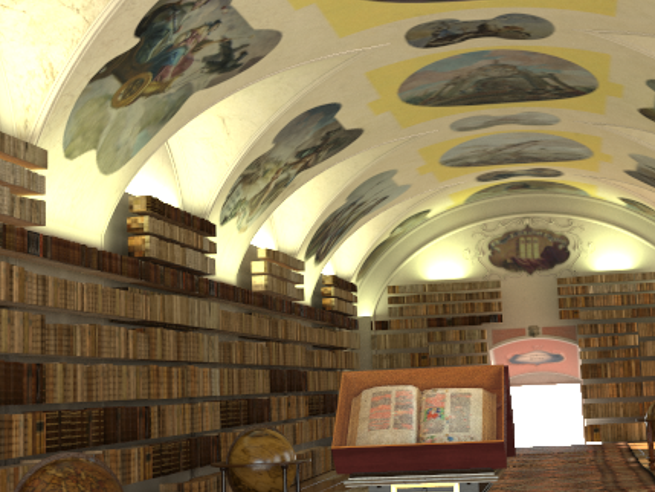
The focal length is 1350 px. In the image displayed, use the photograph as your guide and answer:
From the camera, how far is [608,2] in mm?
19382

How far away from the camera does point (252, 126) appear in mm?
23434

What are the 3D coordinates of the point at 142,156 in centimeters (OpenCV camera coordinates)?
(-271, -132, 2004)

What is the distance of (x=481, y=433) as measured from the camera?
386 inches

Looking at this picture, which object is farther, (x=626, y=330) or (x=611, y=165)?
(x=626, y=330)

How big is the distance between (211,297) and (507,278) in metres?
18.4

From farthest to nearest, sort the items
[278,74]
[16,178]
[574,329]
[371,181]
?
[574,329] → [371,181] → [278,74] → [16,178]

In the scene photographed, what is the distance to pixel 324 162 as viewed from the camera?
2801 cm

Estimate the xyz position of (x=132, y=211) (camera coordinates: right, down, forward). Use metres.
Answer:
(-2.91, -0.52, 20.40)

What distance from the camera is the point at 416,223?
135ft

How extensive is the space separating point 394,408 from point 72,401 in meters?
7.77

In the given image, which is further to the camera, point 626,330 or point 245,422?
point 626,330

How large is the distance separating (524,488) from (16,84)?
11798 millimetres

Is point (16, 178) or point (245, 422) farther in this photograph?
point (245, 422)

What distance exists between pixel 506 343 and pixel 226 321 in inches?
700

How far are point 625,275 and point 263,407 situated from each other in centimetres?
1606

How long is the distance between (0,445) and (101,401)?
479 centimetres

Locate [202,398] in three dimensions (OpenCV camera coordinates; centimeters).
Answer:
(-224, 271, 2475)

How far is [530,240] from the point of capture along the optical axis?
4079 cm

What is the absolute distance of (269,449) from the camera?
17.2m

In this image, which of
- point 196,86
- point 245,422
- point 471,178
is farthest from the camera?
point 471,178

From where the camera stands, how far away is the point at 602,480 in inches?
963

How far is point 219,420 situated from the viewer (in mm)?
23663
